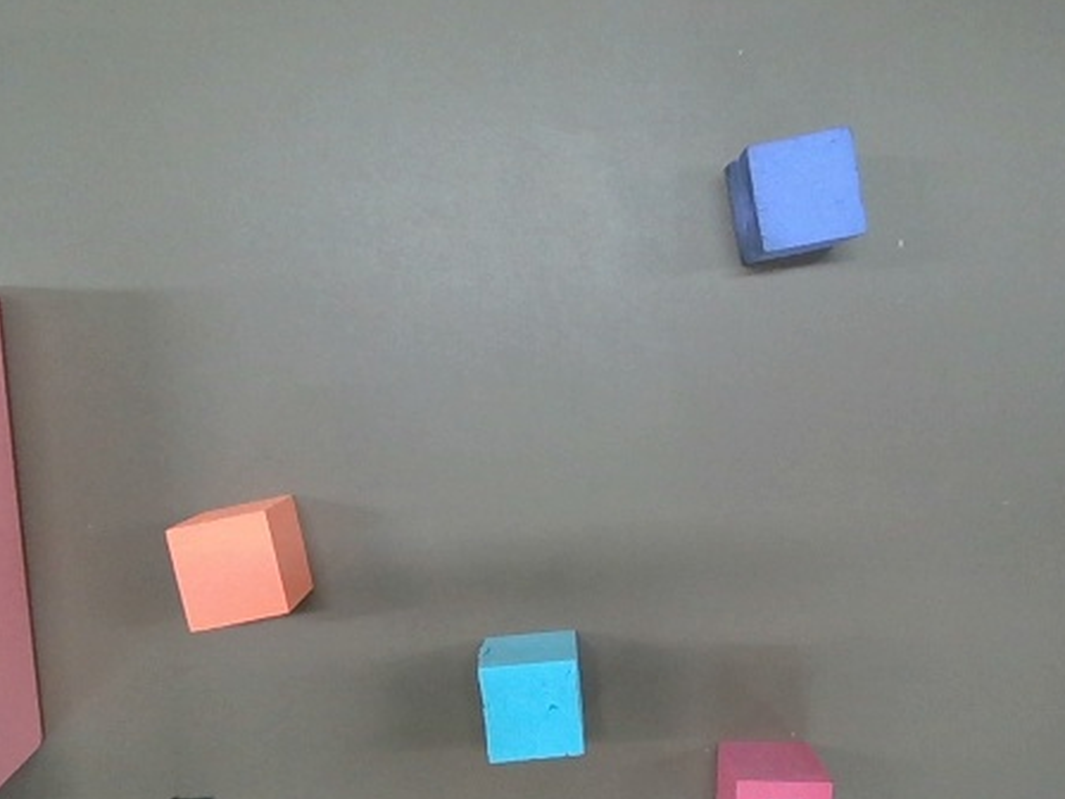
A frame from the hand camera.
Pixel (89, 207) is 0.00 metres above the tabletop.
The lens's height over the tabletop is 0.58 metres.
